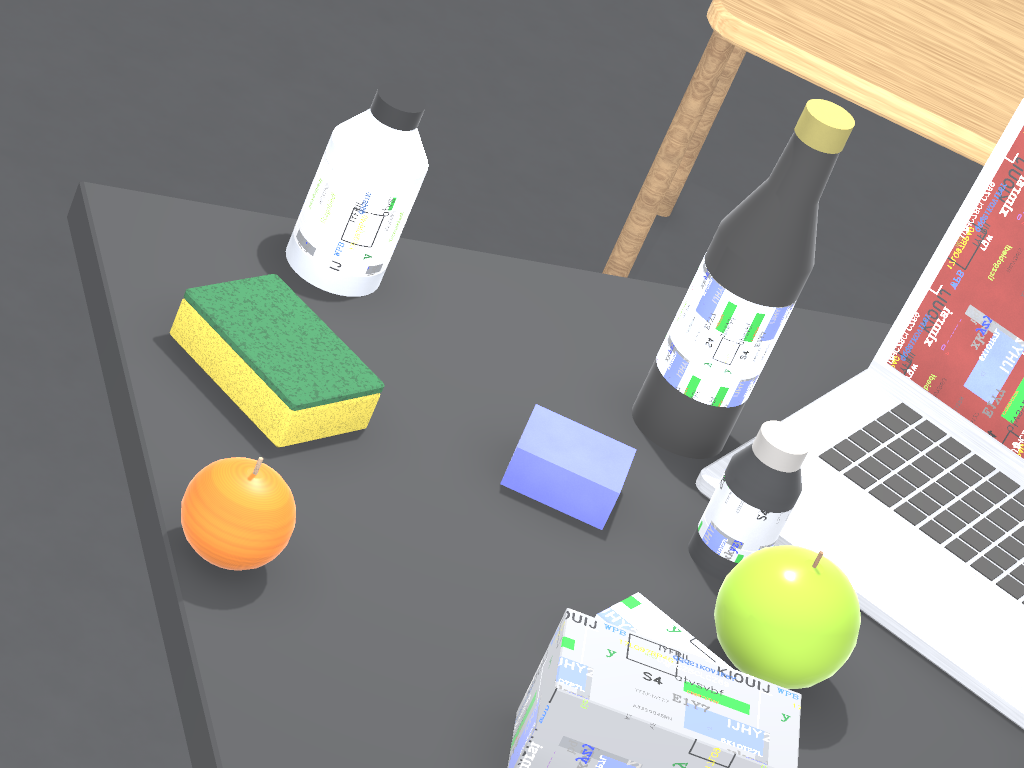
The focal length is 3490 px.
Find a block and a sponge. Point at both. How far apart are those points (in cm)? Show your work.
Block: pixel (569, 467), depth: about 197.8 cm
Sponge: pixel (276, 359), depth: about 194.7 cm
Difference across the image: about 17.5 cm
Depth difference = 197.8 - 194.7 = 3.1 cm
Total distance = sqrt(difference across the image^2 + depth difference^2) = sqrt(17.5^2 + 3.1^2) = 17.8 cm
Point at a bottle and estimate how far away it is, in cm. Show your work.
Pixel: (741, 295)
Opposite edges: (665, 448), (836, 105)
Apparent span = sqrt((836 - 665)^2 + (448 - 105)^2) = 383 px
True span: about 23.5 cm
Distance = focal length * true span / apparent span = 3490 * 23.5 / 383 = 214.1 cm
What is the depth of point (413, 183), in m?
2.056
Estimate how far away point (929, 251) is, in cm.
450.8
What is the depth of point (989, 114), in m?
3.796
